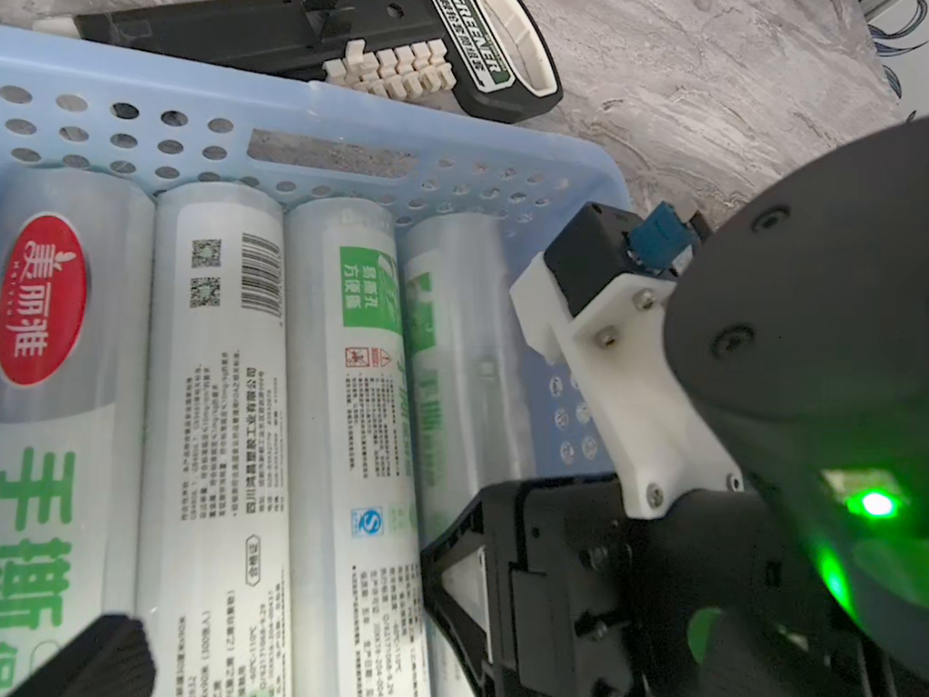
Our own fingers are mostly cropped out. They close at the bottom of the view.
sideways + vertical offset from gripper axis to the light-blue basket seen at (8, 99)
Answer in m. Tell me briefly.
Go 0.128 meters left and 0.058 meters up.
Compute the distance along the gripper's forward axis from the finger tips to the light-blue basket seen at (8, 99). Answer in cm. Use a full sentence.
Depth-wise, along the approach, the light-blue basket seen at (8, 99) lies in front of the fingers by 13.0 centimeters.
